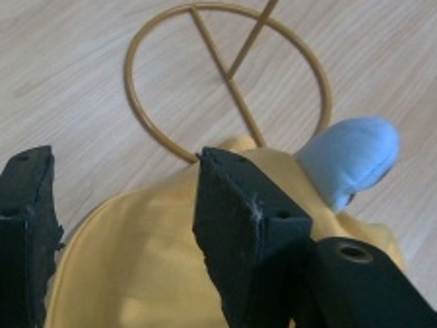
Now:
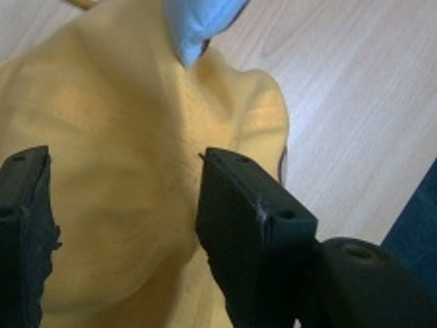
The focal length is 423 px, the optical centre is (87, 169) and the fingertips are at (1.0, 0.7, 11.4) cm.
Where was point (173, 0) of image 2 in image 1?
[322, 160]
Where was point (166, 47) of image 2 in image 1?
[314, 195]
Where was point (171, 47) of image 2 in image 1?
[321, 196]
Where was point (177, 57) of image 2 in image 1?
[327, 204]
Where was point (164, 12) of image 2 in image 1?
[304, 169]
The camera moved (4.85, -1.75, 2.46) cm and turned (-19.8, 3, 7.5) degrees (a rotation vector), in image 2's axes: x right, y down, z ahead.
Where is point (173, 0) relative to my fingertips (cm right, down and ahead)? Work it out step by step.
Match in image 1: (322, 160)
Lens distortion: small
Corrected for the turn = (322, 160) rotated by (19.8, -3, -7.5) degrees = (298, -23)
Shift in x = 298 - 173 = 125 px
Pixels from centre = 298 - 87 = 211 px
Depth = (focal length * move right - pixels from centre * move ahead) / shift = (423 * 4.85 - 211 * 2.46) / 125 = (2051.55 - 519.06) / 125 = 1532.49 / 125 = 12.3 cm
Right of the camera = (x - centre x) * depth / focal length = (173 - 87) * 12.3 / 423 = 2.5 cm
Down from the camera = (y - centre y) * depth / focal length = (0 - 169) * 12.3 / 423 = -4.9 cm
Offset = (right, down, depth) - fingertips = (2.5, -4.9, 12.3) - (1.0, 0.7, 11.4) = (1.5, -5.6, 0.9) cm
Would the fingertips close on that exact spot? no
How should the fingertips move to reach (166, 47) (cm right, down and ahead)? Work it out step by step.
Match in image 1: (314, 195)
Lens distortion: small
Corrected for the turn = (314, 195) rotated by (19.8, -3, -7.5) degrees = (289, 17)
Shift in x = 289 - 166 = 123 px
Pixels from centre = 289 - 87 = 202 px
Depth = (focal length * move right - pixels from centre * move ahead) / shift = (423 * 4.85 - 202 * 2.46) / 123 = (2051.55 - 496.92) / 123 = 1554.63 / 123 = 12.6 cm
Right of the camera = (x - centre x) * depth / focal length = (166 - 87) * 12.6 / 423 = 2.4 cm
Down from the camera = (y - centre y) * depth / focal length = (47 - 169) * 12.6 / 423 = -3.6 cm
Offset = (right, down, depth) - fingertips = (2.4, -3.6, 12.6) - (1.0, 0.7, 11.4) = (1.4, -4.3, 1.2) cm
Would the fingertips close on that exact spot? no
